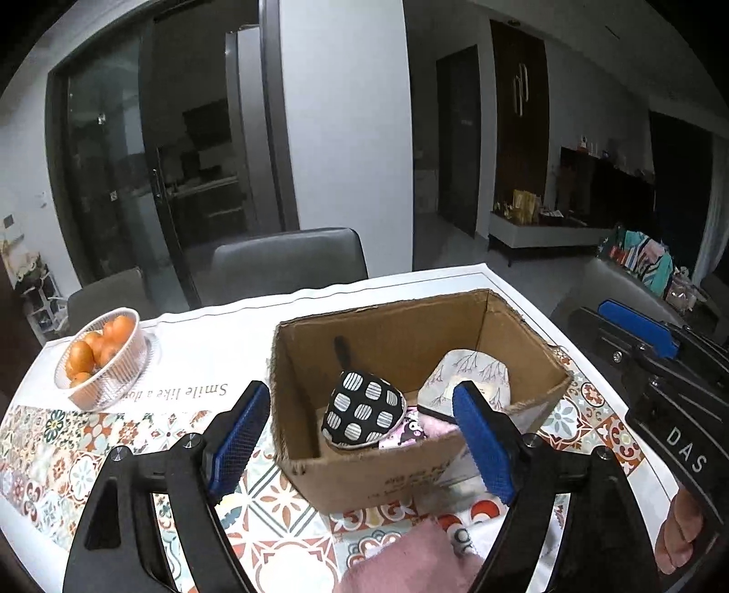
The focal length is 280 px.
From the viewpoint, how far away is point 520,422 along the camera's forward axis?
0.582ft

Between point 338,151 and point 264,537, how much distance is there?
1.339 metres

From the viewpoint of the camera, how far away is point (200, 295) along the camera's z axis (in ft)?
6.823

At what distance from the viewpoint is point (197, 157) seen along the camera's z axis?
8.584ft

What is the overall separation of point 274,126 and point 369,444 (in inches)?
50.44

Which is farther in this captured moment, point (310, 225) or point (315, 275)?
point (310, 225)

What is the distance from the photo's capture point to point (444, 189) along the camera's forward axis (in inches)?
121.55

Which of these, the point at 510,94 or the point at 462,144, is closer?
the point at 510,94

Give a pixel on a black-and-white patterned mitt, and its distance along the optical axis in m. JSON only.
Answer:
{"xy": [362, 408], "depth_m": 0.263}

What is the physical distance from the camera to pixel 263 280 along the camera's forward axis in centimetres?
60.5

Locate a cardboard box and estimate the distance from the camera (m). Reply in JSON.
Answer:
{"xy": [392, 328], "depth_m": 0.282}

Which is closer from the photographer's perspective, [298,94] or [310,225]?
[298,94]

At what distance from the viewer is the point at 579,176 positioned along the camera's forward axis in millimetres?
1932

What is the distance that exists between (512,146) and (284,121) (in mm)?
1968

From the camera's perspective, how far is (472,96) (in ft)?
6.451

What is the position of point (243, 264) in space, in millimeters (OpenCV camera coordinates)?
(-269, -104, 595)

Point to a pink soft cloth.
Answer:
(409, 560)

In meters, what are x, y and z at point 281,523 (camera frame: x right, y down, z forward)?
(-0.083, 0.221, 0.221)

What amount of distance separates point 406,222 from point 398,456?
1.382 m

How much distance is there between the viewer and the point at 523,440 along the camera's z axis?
7.3cm

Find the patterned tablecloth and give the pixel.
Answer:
[59, 457]
